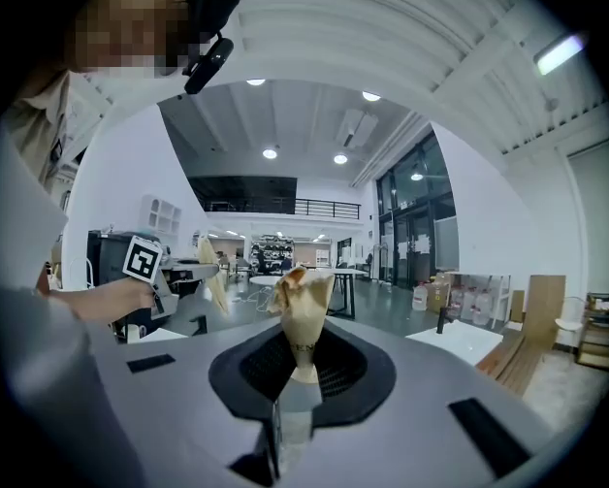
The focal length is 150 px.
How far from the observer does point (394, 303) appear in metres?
2.814

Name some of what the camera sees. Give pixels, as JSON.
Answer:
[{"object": "crumpled tan paper", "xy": [300, 302]}]

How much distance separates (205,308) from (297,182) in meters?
6.693

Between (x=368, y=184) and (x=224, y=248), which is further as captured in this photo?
(x=224, y=248)

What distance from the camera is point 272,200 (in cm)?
712.4

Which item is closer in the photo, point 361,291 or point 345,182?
point 361,291

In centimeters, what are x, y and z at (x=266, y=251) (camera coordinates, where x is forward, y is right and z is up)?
(665.2, -178.0, -36.1)

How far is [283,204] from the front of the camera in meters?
7.167

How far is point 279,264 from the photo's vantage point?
21.483ft

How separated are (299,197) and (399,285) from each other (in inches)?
229.20

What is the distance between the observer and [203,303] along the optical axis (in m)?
2.350

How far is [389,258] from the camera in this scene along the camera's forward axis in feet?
16.664

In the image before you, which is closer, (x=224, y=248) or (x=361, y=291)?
(x=361, y=291)

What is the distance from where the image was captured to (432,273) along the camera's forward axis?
3.123m

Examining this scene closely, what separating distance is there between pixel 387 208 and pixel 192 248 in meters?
7.117

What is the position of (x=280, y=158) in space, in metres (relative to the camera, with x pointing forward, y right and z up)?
(6.526, -1.184, 4.199)

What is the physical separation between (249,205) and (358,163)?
5.839m

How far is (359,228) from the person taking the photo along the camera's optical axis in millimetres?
6818
